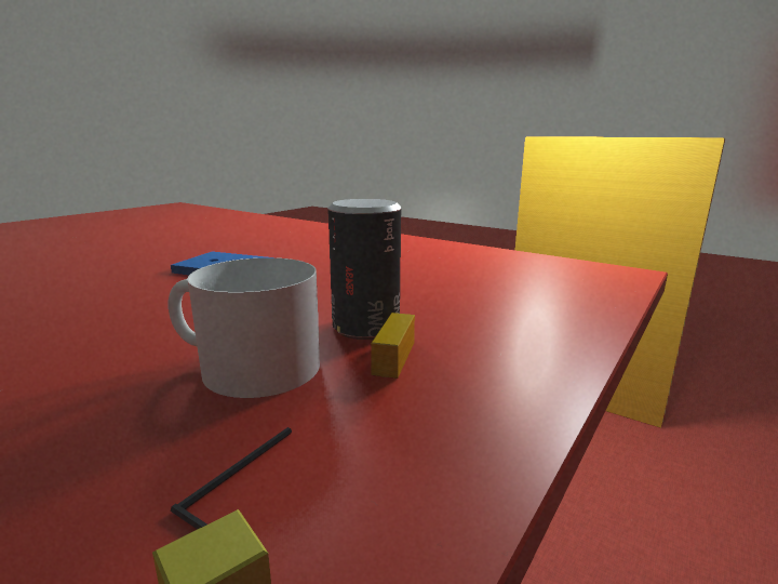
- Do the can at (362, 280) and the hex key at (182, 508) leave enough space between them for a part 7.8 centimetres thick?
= Yes.
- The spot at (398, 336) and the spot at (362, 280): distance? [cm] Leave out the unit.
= 6.9
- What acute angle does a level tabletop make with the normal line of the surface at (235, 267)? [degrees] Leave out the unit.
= 0
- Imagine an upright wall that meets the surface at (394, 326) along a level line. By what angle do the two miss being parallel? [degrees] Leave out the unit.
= 90
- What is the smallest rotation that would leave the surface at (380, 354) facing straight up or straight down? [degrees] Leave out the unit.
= 90
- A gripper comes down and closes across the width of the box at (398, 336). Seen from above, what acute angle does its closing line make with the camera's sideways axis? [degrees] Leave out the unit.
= 14
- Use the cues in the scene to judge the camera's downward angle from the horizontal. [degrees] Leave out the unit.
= 18
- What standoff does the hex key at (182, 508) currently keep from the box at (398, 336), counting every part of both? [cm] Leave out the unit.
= 9.0
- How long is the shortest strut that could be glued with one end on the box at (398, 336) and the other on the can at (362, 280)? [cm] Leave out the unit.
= 0.8
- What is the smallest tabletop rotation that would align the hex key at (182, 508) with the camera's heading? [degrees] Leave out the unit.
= 32
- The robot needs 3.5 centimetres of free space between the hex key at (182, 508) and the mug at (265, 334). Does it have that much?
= Yes.
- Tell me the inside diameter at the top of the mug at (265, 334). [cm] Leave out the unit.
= 9.1
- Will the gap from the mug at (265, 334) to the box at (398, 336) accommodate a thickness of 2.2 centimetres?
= Yes.
